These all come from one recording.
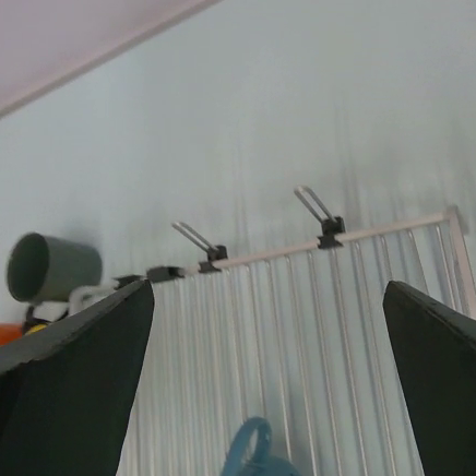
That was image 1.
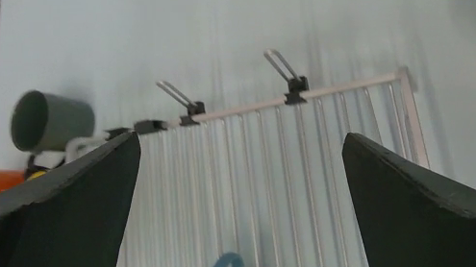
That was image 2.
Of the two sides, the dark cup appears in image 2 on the left.
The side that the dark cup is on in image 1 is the left.
